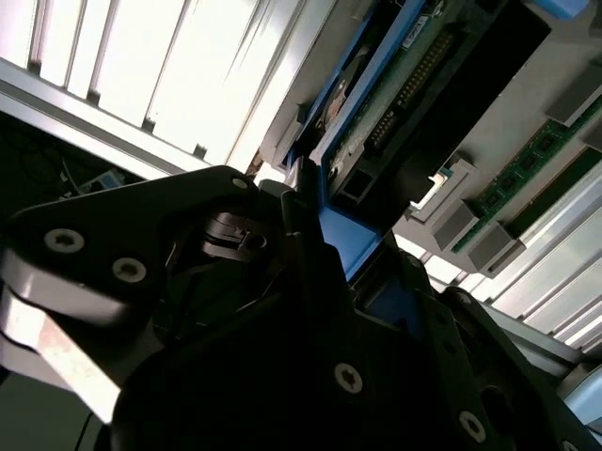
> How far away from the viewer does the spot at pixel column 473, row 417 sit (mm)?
69 mm
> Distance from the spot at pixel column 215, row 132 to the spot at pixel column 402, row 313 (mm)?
205 mm
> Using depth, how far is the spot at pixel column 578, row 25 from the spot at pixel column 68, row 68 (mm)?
320 mm
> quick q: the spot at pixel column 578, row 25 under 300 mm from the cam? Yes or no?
Yes
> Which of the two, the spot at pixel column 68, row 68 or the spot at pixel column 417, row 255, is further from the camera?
The spot at pixel column 417, row 255
